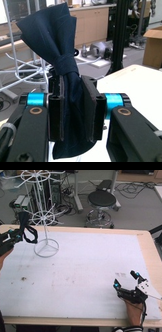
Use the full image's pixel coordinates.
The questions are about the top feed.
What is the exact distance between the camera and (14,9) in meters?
1.572

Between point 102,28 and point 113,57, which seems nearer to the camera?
point 113,57

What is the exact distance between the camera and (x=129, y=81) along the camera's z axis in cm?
64.2

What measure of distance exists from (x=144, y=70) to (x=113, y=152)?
29.74 inches

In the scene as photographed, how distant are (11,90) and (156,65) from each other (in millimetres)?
2102

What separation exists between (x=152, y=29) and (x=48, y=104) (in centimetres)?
252.8

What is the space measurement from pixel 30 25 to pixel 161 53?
244.7 cm

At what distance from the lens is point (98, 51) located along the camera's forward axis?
2592 mm

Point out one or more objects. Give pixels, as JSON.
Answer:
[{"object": "white wire display rack", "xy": [25, 69]}, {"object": "dark navy bow tie", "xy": [55, 37]}]

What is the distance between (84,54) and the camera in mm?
2772

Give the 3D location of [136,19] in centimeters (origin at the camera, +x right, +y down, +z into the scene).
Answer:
(128.8, -145.5, 368.4)

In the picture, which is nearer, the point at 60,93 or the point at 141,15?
the point at 60,93

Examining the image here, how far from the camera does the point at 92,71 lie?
89.46 inches

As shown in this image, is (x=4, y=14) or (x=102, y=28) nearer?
(x=4, y=14)

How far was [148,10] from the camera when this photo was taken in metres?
3.637

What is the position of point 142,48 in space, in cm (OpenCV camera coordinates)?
(125.0, -66.9, 328.3)

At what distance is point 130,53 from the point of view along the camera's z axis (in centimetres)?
302.5

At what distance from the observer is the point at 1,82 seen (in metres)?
1.691
